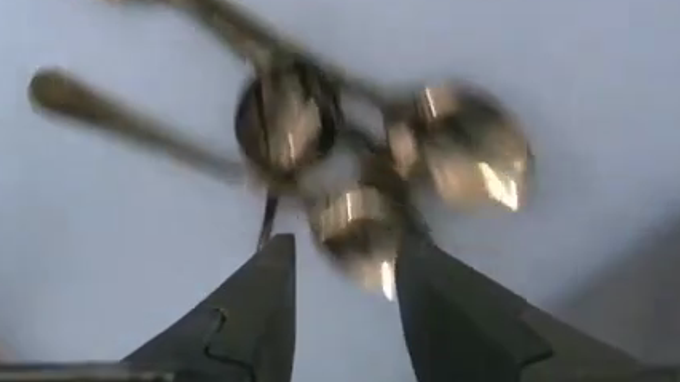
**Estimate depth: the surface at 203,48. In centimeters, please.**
19.0 centimeters.

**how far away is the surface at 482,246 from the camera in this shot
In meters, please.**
0.213 meters.

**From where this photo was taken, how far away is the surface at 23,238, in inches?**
8.6 inches.

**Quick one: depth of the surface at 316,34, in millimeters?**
188 millimeters.

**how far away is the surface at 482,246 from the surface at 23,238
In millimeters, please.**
196 millimeters.

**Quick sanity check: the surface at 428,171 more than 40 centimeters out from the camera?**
No.

